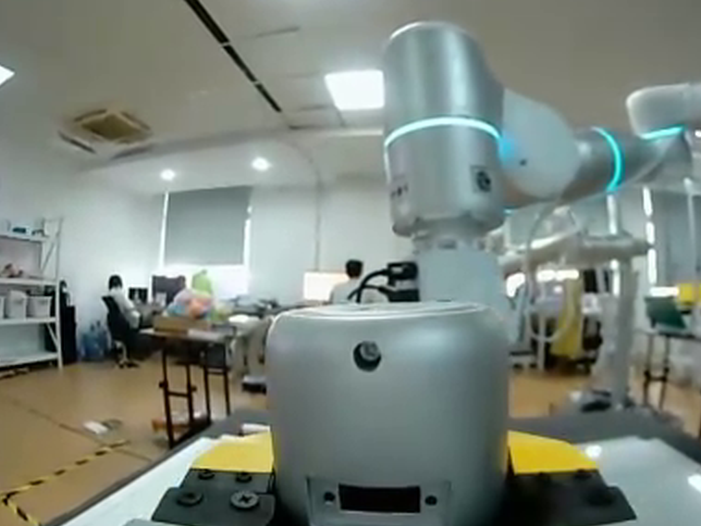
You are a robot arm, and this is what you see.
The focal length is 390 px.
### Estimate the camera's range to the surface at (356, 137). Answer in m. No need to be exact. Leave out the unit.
3.9

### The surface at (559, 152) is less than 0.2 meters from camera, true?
No.

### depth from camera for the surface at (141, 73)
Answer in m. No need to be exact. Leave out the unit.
2.6

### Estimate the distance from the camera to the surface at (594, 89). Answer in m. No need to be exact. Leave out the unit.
2.6

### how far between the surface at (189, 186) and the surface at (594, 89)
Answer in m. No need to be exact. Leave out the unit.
5.0

